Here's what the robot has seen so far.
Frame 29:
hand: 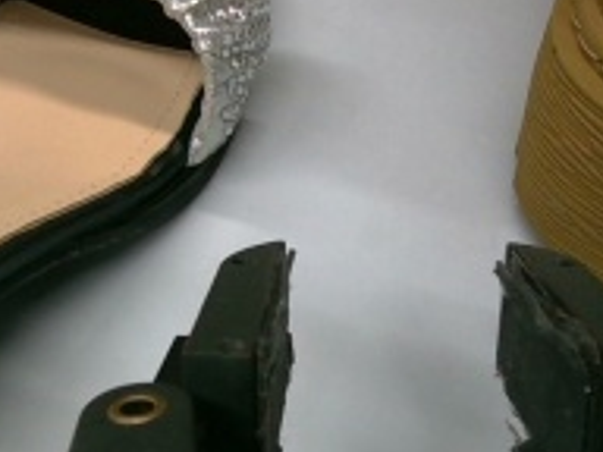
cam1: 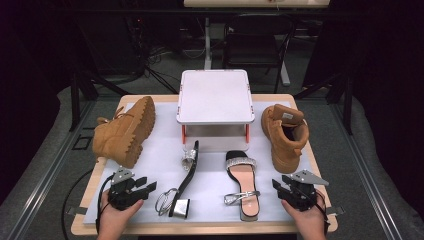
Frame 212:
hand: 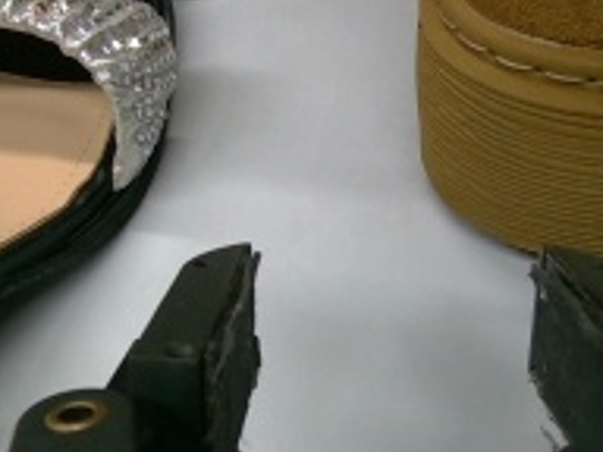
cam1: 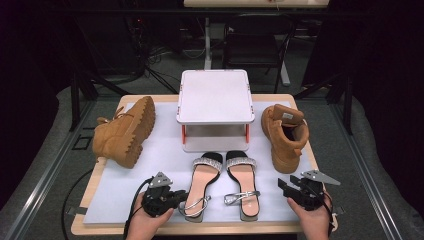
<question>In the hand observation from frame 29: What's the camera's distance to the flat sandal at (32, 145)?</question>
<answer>7 inches</answer>
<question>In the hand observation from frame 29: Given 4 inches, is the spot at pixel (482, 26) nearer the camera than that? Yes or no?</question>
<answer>No</answer>
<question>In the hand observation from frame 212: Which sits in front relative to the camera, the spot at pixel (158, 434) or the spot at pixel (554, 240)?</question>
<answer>The spot at pixel (158, 434)</answer>
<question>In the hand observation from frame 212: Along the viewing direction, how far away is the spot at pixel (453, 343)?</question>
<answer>6 inches</answer>
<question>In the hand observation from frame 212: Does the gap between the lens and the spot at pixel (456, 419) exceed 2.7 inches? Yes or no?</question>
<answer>Yes</answer>
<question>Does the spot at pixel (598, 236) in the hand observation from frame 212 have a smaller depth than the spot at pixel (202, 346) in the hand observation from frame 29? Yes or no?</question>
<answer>No</answer>
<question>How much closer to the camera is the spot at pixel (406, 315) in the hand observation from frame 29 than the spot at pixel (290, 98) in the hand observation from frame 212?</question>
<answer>2 inches</answer>
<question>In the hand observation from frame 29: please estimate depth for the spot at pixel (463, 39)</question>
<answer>8 inches</answer>
